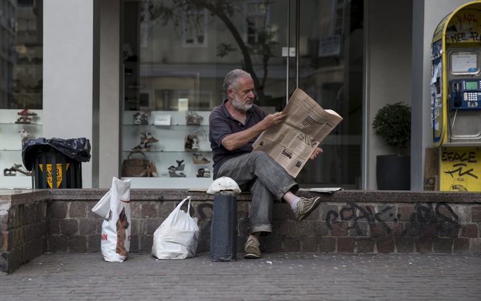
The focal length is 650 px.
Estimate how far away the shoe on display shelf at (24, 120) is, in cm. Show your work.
Edge pixels: (15, 121), (31, 121)
Actual size ≈ 25.1 cm
Apparent size = 31 − 15 = 16 px
Depth = focal length × actual size / apparent size = 650 × 25.1 / 16 = 1019.7 cm
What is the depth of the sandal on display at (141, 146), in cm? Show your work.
Edge pixels: (131, 148), (150, 148)
Actual size ≈ 30.4 cm
Apparent size = 150 − 131 = 19 px
Depth = focal length × actual size / apparent size = 650 × 30.4 / 19 = 1040.0 cm
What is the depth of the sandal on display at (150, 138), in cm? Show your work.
Edge pixels: (140, 136), (158, 140)
Actual size ≈ 30.0 cm
Apparent size = √((158 − 140)² + (140 − 136)²) = 18 px
Depth = focal length × actual size / apparent size = 650 × 30.0 / 18 = 1083.3 cm
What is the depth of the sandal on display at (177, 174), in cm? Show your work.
Edge pixels: (168, 174), (185, 174)
Actual size ≈ 26.9 cm
Apparent size = 185 − 168 = 17 px
Depth = focal length × actual size / apparent size = 650 × 26.9 / 17 = 1028.5 cm
